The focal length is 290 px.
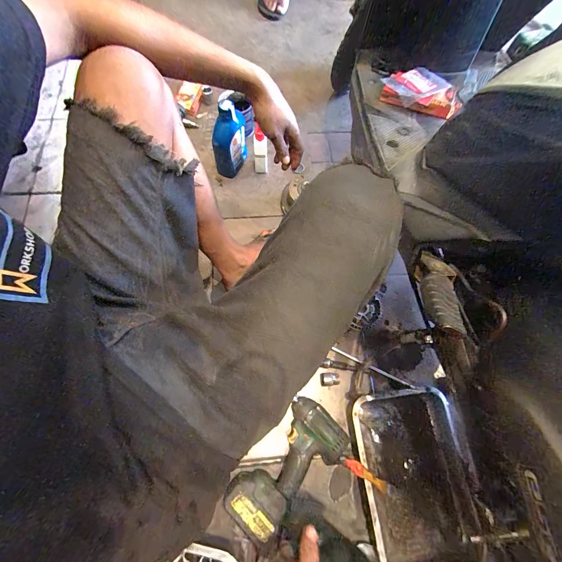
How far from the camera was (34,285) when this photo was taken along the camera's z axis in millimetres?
263

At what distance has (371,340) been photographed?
0.706 meters

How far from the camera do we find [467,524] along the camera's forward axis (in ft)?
1.883

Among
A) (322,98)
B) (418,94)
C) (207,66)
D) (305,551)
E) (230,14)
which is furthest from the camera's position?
(230,14)

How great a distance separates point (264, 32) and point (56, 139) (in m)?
1.030

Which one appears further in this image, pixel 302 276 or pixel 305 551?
pixel 305 551

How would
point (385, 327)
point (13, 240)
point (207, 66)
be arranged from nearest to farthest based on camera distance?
point (13, 240) < point (207, 66) < point (385, 327)

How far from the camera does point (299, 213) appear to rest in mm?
266

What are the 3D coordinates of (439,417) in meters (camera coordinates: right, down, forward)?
(0.347, 0.298, 0.627)

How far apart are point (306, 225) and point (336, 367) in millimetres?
500

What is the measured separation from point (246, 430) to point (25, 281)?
250 mm

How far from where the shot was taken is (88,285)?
0.359m

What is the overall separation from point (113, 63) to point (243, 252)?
39.3 centimetres

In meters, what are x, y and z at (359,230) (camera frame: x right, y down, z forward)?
(0.069, -0.044, 0.250)

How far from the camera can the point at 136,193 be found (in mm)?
364

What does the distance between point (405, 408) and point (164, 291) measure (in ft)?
1.850

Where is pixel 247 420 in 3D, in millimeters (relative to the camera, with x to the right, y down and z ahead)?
(-34, 141, 290)

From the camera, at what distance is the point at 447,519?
586mm

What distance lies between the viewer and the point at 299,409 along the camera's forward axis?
0.603 metres

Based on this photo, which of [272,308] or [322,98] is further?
[322,98]

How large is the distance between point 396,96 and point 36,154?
109.0 cm

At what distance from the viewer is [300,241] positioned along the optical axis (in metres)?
0.262
